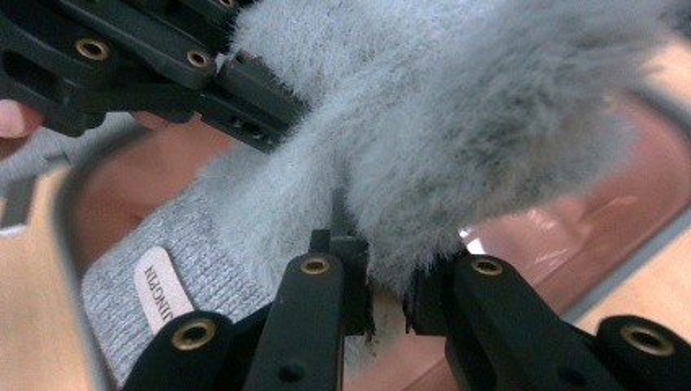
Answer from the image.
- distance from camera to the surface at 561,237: 22 centimetres.
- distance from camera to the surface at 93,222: 19 centimetres.
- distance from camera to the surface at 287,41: 10 centimetres.
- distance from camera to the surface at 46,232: 26 centimetres.
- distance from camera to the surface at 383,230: 8 centimetres.
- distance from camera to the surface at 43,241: 26 centimetres.
